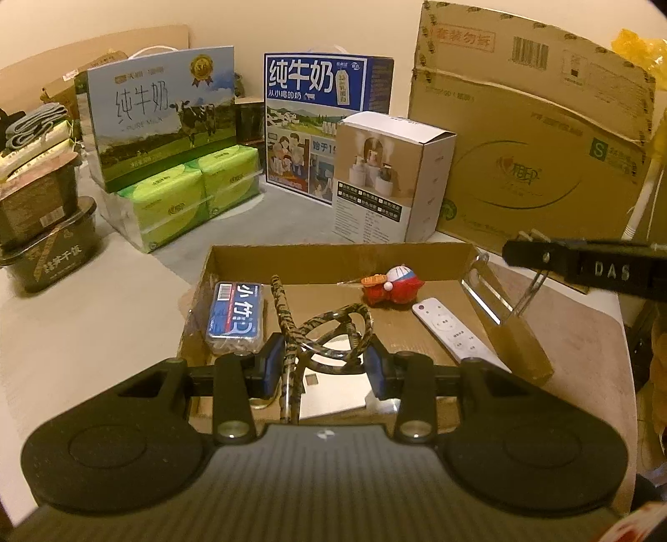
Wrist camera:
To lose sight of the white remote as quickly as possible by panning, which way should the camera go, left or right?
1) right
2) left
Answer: 2
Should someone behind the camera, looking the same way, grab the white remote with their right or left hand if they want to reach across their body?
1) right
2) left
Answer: 2
